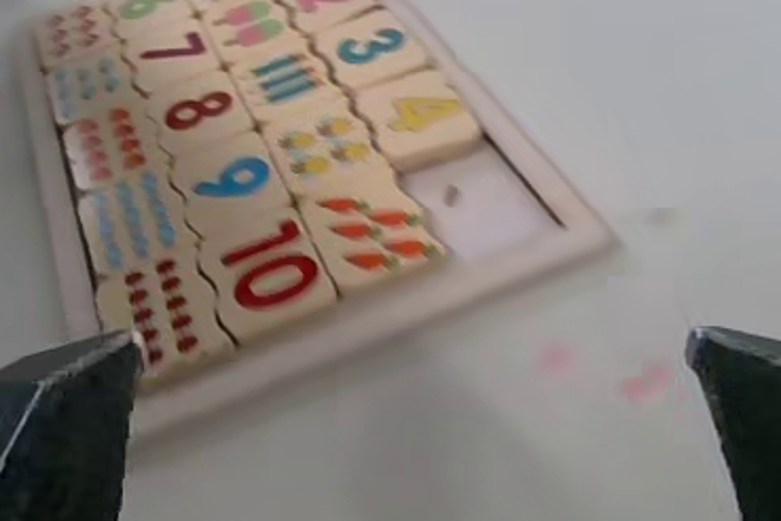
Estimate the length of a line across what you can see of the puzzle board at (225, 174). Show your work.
Real size ≈ 13.1 cm
Edges: (54, 245), (469, 74)
Size in pixels = √((469 - 54)² + (245 - 74)²) = 449 px
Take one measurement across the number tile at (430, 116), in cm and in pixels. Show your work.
Real size ≈ 2.7 cm
Edges: (375, 135), (465, 105)
Size in pixels = √((465 - 375)² + (135 - 105)²) = 95 px
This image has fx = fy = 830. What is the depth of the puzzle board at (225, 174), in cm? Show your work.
Distance from the camera = focal length · real size / size in pixels = 830 · 13.1 / 449 = 24.2 cm
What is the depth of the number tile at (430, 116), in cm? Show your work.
Distance from the camera = focal length · real size / size in pixels = 830 · 2.7 / 95 = 23.6 cm
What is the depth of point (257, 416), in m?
0.188
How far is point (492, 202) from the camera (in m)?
0.215
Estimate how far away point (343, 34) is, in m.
0.268
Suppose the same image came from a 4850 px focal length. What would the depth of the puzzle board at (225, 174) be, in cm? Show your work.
Distance from the camera = focal length · real size / size in pixels = 4850 · 13.1 / 449 = 141.5 cm
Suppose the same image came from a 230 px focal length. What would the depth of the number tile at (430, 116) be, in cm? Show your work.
Distance from the camera = focal length · real size / size in pixels = 230 · 2.7 / 95 = 6.5 cm
